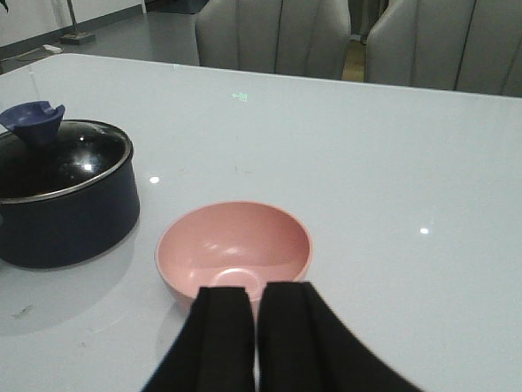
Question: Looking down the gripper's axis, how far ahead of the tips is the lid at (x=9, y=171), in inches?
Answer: Around 12.0 in to go.

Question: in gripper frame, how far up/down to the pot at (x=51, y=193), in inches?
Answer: It's 2.5 in down.

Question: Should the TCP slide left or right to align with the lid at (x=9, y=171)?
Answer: Should be left.

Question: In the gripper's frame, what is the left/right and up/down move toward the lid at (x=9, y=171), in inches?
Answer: The gripper should go 9.1 in left and 2.1 in down.

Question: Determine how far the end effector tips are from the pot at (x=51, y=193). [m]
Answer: 0.328 m in a straight line.

